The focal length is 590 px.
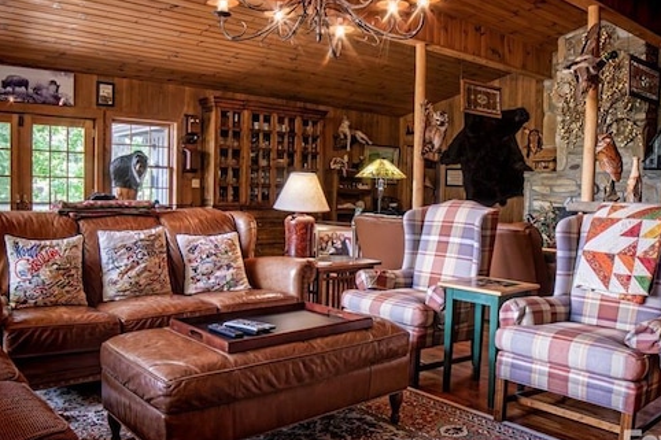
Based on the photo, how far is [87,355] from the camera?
9.76 ft

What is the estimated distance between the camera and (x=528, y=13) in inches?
249

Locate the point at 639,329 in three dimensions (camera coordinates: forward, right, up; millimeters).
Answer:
(2503, 1311, -465)

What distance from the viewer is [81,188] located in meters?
6.20

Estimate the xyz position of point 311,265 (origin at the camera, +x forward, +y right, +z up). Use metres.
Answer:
(3.80, -0.12, -0.29)

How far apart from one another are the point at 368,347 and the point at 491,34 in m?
5.09

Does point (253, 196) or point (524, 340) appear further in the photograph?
point (253, 196)

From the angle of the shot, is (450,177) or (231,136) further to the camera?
(450,177)

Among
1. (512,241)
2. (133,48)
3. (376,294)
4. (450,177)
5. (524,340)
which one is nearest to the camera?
(524,340)

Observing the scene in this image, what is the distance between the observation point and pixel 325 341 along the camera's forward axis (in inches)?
98.0

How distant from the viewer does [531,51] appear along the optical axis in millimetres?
7343

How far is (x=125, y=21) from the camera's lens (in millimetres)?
5289

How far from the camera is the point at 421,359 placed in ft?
13.1

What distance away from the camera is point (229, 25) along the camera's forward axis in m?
5.70

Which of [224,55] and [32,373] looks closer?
[32,373]

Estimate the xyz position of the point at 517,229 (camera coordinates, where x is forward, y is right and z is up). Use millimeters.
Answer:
(4170, 1324, -68)

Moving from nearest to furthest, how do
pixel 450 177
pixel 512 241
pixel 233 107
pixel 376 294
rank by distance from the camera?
pixel 376 294, pixel 512 241, pixel 233 107, pixel 450 177

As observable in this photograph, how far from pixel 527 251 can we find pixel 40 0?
14.0 feet

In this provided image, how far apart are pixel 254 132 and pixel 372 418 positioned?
501cm

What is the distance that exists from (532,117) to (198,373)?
23.8 ft

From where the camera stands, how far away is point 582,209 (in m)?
4.78

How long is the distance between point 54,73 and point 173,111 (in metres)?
1.33

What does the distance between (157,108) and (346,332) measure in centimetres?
486
